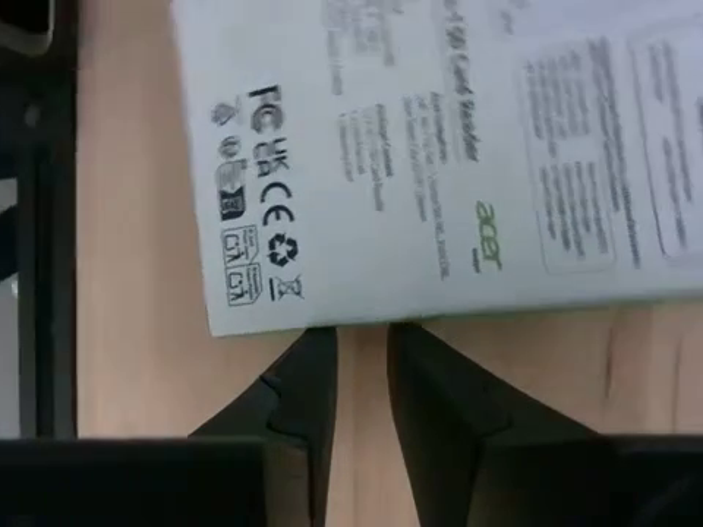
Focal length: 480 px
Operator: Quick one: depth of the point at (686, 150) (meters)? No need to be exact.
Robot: approx. 0.07 meters
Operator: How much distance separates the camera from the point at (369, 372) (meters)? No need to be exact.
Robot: approx. 0.11 meters
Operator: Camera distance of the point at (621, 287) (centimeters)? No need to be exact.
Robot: approx. 8 centimeters
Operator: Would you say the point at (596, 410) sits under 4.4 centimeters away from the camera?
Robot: no
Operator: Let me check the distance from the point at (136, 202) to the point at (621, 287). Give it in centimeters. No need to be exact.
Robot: approx. 11 centimeters
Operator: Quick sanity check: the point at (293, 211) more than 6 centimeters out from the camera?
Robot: yes
